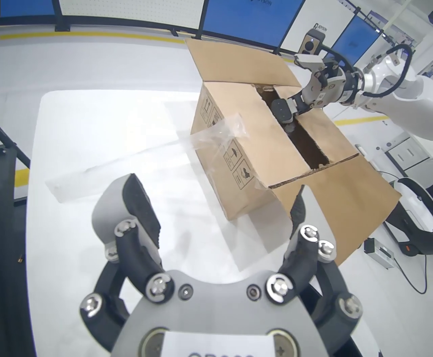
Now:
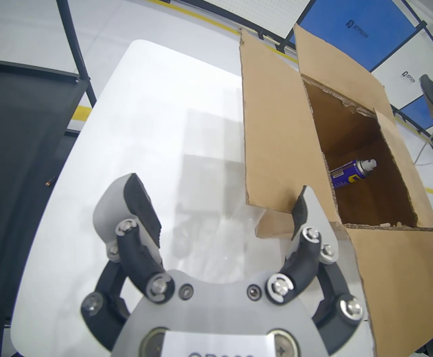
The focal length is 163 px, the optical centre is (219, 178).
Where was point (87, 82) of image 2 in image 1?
[14, 148]
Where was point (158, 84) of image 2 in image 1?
[85, 127]
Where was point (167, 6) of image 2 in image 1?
[67, 34]
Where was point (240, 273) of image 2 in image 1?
[221, 258]
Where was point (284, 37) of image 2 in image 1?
[197, 27]
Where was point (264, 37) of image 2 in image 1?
[178, 33]
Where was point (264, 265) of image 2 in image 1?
[238, 243]
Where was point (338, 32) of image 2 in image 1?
[244, 7]
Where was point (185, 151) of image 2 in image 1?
hidden
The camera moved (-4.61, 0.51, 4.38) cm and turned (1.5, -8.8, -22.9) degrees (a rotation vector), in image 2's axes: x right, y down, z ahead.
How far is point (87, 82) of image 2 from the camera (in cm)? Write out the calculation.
Match in image 1: (14, 148)
Lens distortion: too large to triangulate
Depth by eye ≈ 50.3 cm
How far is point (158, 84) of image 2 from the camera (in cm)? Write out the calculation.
Match in image 1: (85, 127)
Lens distortion: too large to triangulate
Depth by eye ≈ 34.2 cm
